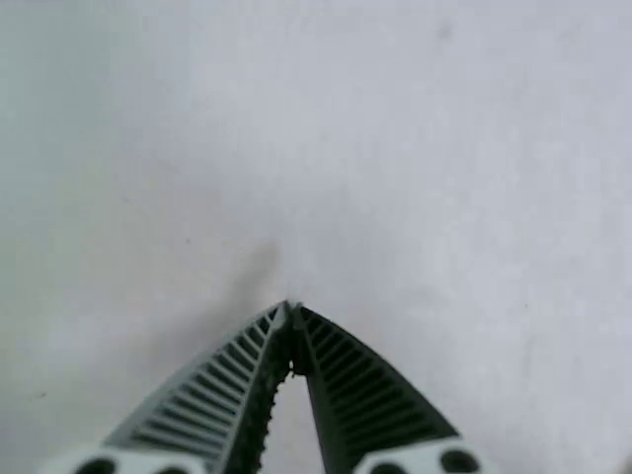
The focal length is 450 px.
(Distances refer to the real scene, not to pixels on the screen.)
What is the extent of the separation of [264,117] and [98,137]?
0.048 meters

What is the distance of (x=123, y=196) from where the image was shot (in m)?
0.130

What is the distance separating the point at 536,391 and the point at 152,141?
0.451ft

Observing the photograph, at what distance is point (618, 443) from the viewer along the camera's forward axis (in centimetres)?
14.3

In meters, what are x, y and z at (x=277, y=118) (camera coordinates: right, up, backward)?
(-0.008, 0.032, -0.127)

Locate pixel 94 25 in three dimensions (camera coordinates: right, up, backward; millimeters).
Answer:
(-60, 59, -129)

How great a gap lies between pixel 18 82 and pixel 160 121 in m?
0.044

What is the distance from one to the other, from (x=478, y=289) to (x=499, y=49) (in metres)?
0.069

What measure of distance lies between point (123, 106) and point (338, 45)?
0.063 meters

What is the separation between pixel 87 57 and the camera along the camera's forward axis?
0.423ft

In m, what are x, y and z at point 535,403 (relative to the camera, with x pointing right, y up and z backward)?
(0.071, -0.053, -0.139)

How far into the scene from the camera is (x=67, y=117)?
0.426 feet

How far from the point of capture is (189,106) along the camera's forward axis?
0.128 metres

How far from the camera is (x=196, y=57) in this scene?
0.418 ft

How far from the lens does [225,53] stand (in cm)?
12.7

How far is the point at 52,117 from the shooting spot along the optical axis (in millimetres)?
130

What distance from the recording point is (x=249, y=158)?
12.9 cm

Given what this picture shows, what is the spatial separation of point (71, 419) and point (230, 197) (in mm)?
85
